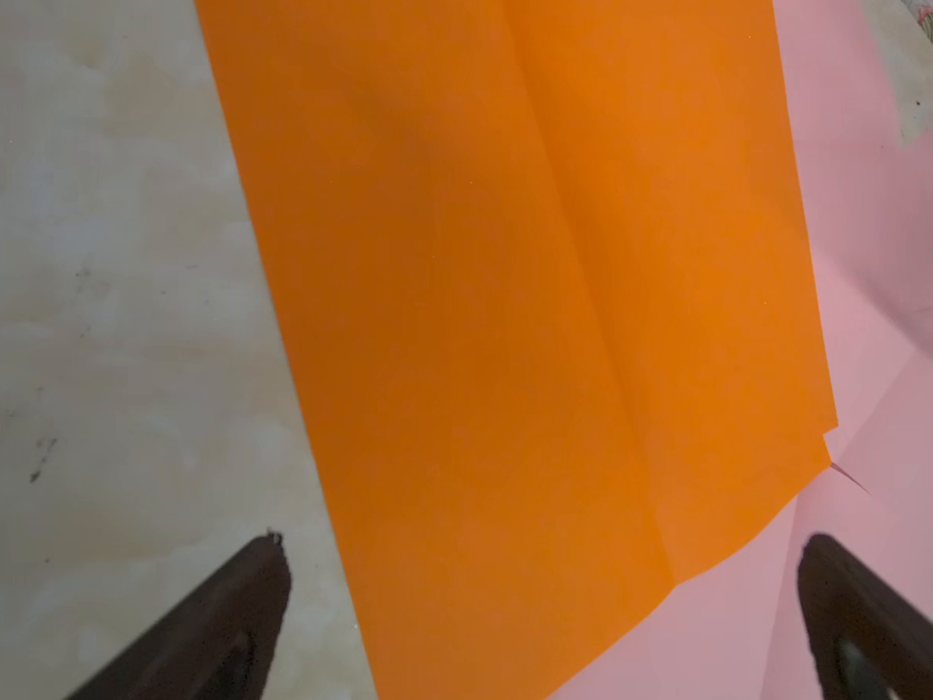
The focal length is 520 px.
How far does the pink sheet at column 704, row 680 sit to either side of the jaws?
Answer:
Laterally, the pink sheet at column 704, row 680 lies away from the gripper tips by 2.3 in right.
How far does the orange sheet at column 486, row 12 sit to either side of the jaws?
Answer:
Laterally, the orange sheet at column 486, row 12 lies away from the gripper tips by 0.9 in left.
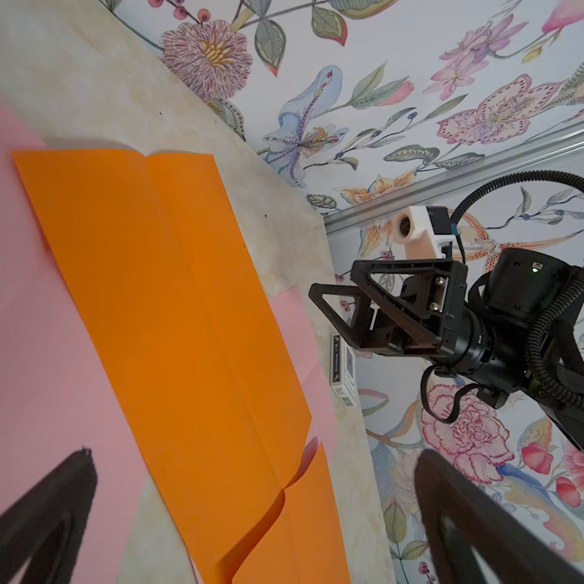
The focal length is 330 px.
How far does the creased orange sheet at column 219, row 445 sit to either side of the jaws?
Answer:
Laterally, the creased orange sheet at column 219, row 445 lies away from the gripper tips by 1.0 in left.
